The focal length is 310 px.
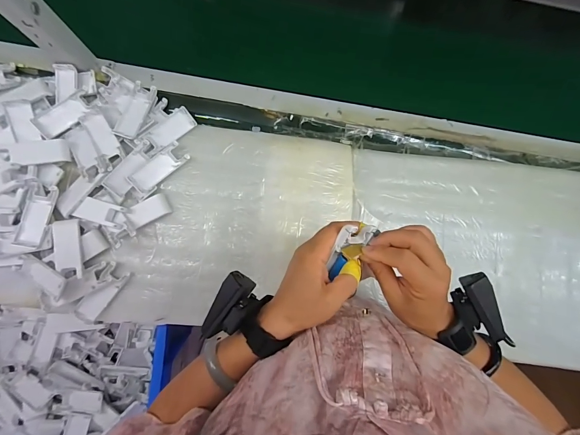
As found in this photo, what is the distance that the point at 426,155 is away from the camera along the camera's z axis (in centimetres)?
59.9

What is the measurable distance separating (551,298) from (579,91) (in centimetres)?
91.6

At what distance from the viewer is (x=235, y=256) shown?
0.55 m

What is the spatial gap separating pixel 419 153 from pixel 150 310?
57.5 centimetres

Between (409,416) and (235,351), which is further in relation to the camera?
(235,351)

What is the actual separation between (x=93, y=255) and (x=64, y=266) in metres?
0.04

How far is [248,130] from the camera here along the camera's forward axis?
0.59 metres

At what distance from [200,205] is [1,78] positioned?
399 mm

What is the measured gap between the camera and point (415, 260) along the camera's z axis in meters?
0.28

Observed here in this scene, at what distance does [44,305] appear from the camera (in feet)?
1.62

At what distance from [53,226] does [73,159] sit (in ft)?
0.39

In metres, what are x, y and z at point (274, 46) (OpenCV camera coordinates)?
(-0.030, -0.333, 0.598)

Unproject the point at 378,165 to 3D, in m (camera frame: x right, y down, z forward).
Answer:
(0.171, -0.100, 0.586)

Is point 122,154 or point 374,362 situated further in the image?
point 122,154

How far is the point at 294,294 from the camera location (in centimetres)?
30.7

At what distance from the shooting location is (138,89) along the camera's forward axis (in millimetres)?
548

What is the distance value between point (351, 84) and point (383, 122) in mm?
96

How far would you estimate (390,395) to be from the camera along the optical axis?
24.8 cm

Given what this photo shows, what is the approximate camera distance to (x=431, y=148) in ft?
1.95

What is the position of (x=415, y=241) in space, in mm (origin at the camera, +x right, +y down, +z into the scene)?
(122, 23, 294)

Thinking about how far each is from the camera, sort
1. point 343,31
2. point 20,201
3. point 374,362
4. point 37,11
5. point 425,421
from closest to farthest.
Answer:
1. point 425,421
2. point 374,362
3. point 37,11
4. point 20,201
5. point 343,31

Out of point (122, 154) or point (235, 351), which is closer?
point (235, 351)

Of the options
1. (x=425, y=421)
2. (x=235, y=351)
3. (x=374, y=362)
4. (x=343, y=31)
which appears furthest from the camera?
(x=343, y=31)
